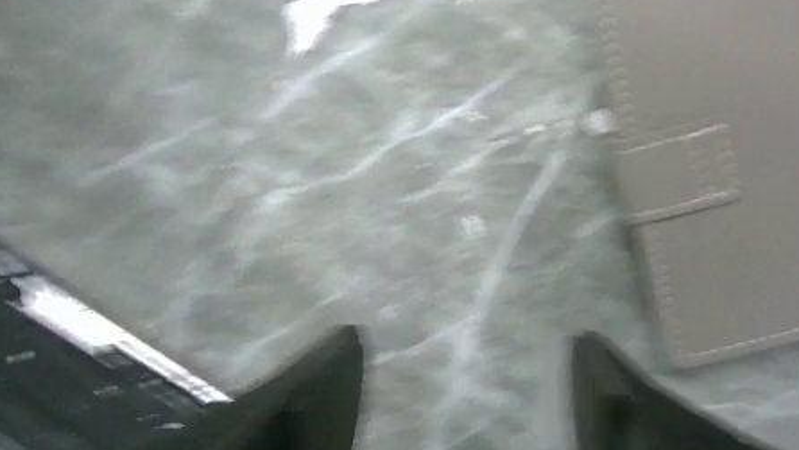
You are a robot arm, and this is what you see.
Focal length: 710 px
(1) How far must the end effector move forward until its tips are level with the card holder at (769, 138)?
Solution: 2.7 in
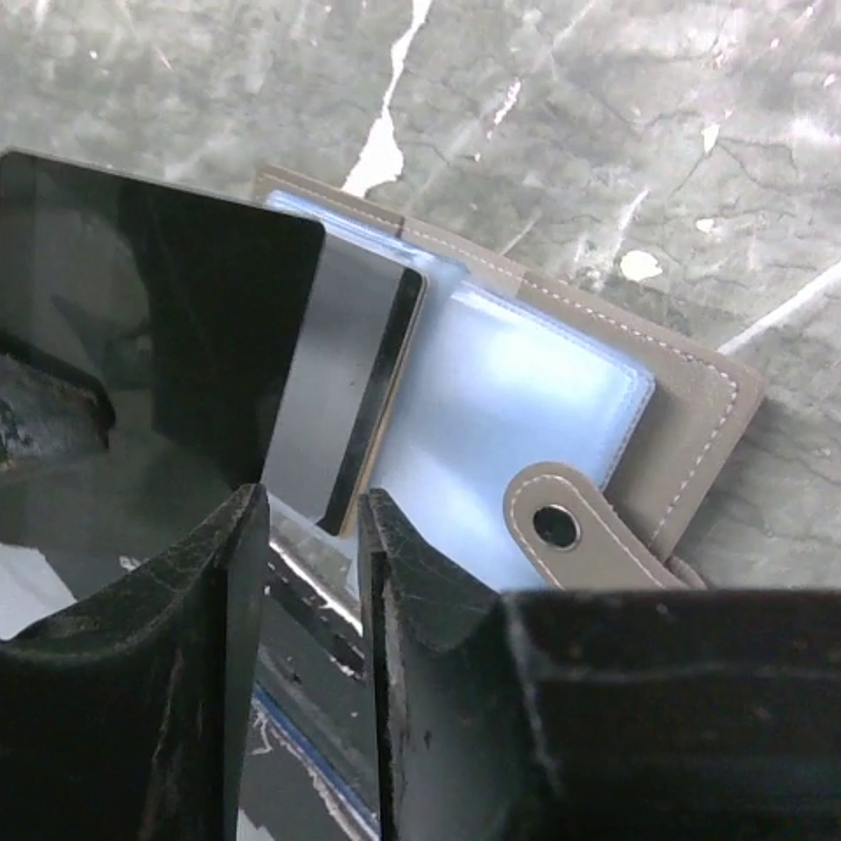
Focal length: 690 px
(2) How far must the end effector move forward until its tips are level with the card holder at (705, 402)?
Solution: 0.5 in
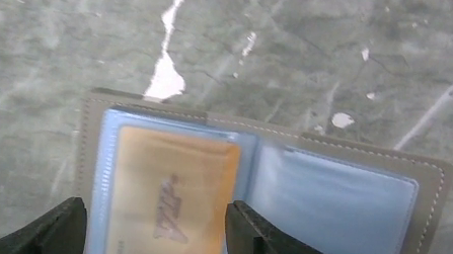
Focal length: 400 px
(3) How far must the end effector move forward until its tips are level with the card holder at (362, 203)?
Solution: 0.3 in
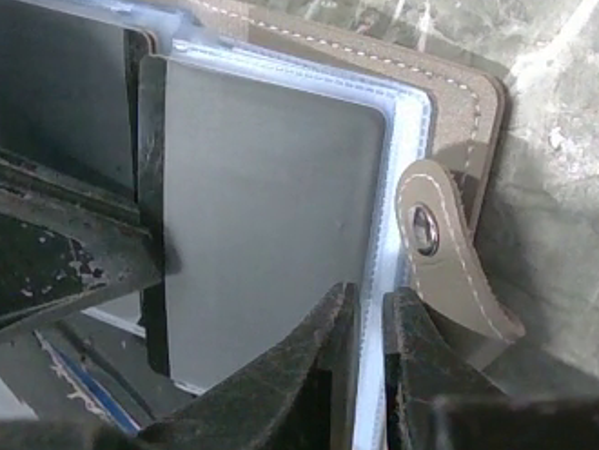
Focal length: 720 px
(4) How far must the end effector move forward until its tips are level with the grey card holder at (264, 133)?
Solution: 0.9 in
